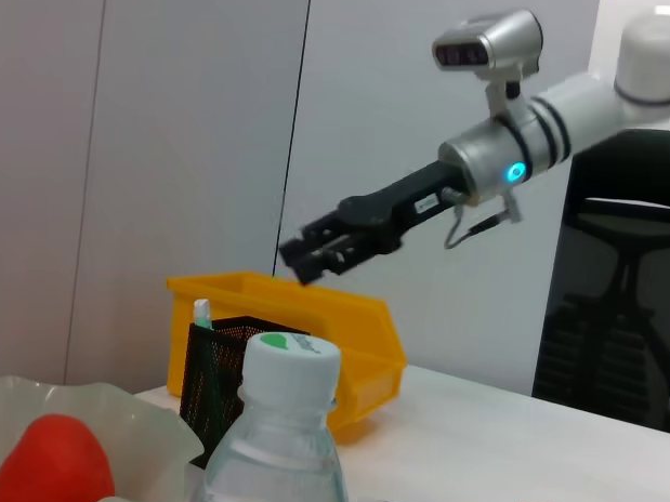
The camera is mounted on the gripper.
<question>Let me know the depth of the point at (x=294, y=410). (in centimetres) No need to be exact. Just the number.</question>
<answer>21</answer>
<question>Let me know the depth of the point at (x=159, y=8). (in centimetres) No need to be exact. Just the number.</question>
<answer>68</answer>
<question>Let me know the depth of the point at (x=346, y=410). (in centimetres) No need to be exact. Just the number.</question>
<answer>57</answer>
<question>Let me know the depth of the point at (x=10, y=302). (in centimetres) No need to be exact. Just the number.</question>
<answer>57</answer>
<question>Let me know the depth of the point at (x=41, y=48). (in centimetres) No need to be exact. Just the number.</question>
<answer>56</answer>
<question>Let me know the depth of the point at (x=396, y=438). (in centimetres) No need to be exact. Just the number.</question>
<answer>63</answer>
